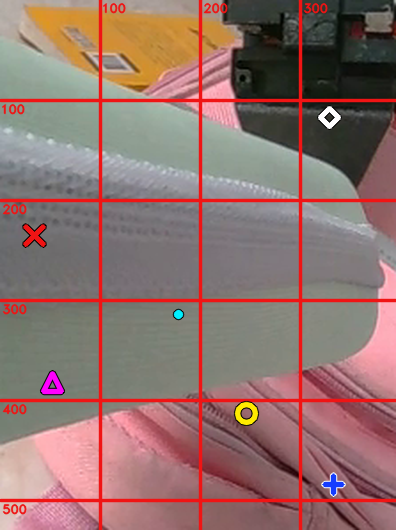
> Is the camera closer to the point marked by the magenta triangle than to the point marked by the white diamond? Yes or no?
yes
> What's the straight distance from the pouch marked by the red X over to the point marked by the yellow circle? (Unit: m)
About 0.193 m, straight-line.
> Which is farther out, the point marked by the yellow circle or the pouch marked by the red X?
It's the point marked by the yellow circle.
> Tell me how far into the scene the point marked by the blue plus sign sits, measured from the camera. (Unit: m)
0.242 m or so.
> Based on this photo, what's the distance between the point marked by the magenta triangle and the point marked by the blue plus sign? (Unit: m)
Estimated: 0.195 m.
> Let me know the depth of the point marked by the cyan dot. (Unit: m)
0.080 m from the camera.
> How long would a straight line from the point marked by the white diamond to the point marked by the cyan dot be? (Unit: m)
Estimated: 0.194 m.
